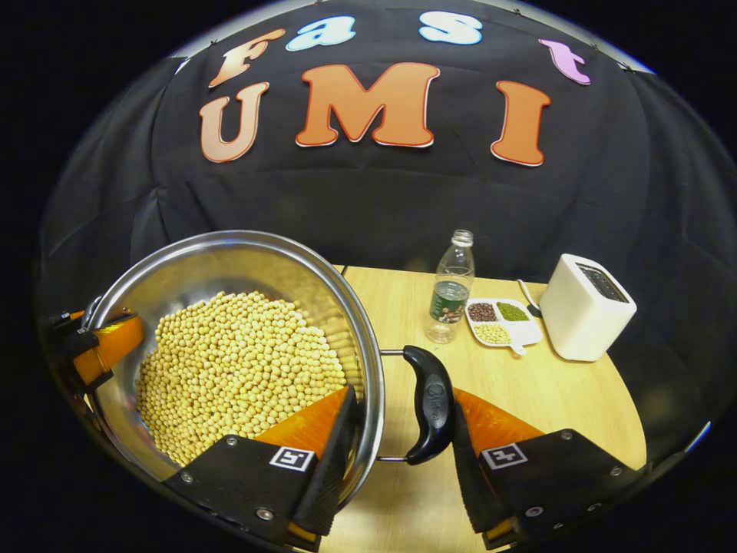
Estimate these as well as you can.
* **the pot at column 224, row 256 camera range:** 18.9 centimetres
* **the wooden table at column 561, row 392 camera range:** 26.8 centimetres
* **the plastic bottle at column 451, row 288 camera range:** 35.3 centimetres
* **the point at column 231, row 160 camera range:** 54.6 centimetres
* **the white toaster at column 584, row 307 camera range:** 29.0 centimetres
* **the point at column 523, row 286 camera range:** 57.8 centimetres
